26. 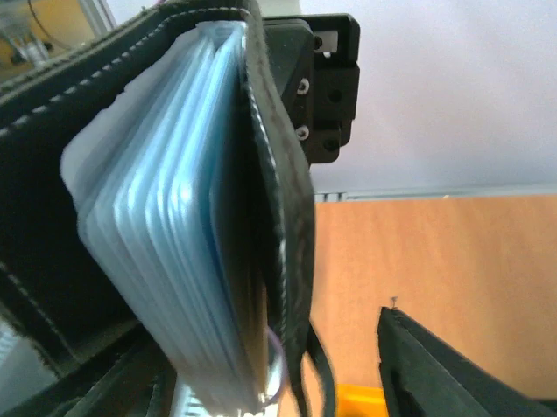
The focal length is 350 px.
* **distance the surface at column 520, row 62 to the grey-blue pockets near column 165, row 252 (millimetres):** 676
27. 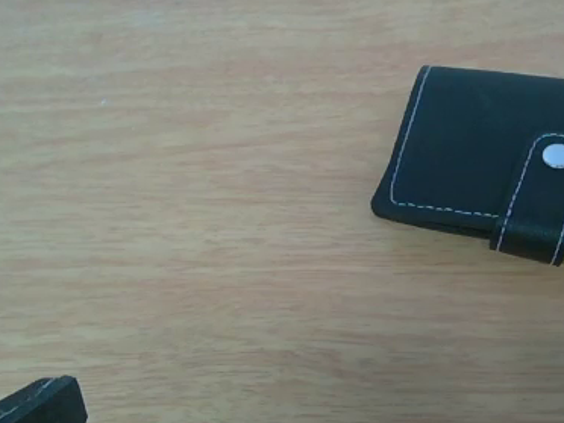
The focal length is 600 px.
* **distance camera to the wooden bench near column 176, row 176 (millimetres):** 239
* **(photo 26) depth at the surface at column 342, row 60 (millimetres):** 162
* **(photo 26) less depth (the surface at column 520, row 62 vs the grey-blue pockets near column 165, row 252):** grey-blue pockets near column 165, row 252
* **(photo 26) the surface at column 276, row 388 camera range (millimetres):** 456
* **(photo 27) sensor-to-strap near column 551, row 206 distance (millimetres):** 169
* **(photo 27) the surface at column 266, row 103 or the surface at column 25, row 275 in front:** surface at column 25, row 275
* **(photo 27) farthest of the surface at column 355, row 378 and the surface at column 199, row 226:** surface at column 199, row 226
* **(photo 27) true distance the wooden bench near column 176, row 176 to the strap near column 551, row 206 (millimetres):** 140
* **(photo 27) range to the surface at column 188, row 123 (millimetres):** 259
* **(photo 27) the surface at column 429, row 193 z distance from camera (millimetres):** 184
